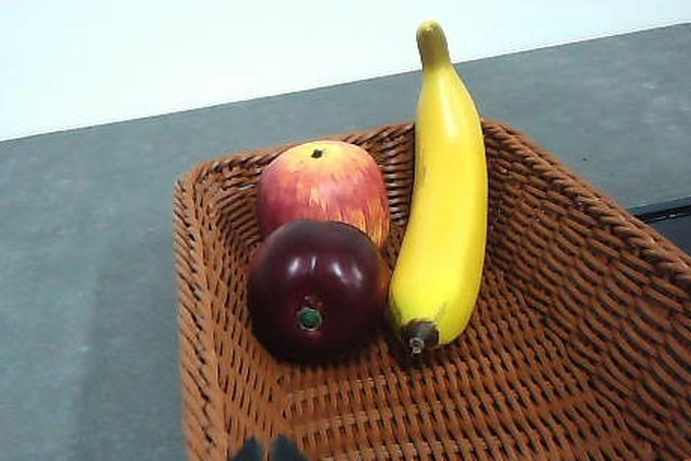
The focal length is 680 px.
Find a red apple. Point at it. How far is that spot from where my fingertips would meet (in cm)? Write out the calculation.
Where the fingertips would meet: at (273, 457), depth ~ 12.3 cm
Red apple: at (322, 179), depth ~ 33.7 cm
Forward = object depth - fingertip depth = 33.7 - 12.3 = 21.4 cm
Right of the fingertips ~ 2.6 cm
Down from the fingertips ~ -8.6 cm
Straight-line distance = sqrt(forward**2 + right**2 + down**2) = sqrt(21.4**2 + 2.6**2 + (-8.6)**2) = 23.2 cm
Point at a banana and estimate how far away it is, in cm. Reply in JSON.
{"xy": [434, 281], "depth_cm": 29.1}
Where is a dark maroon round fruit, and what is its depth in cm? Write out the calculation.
Position in the image: (319, 281)
Edges: (306, 361), (327, 221)
Span in pixels = sqrt((327 - 306)**2 + (361 - 221)**2) = 142 px
Actual span ~ 6.3 cm
Distance from the camera = focal length * actual span / span in pixels = 680 * 6.3 / 142 = 30.2 cm
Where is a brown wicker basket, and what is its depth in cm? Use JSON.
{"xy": [565, 436], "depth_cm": 26.2}
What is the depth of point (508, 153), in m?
0.369
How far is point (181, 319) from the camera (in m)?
0.271
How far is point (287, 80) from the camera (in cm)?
68.2
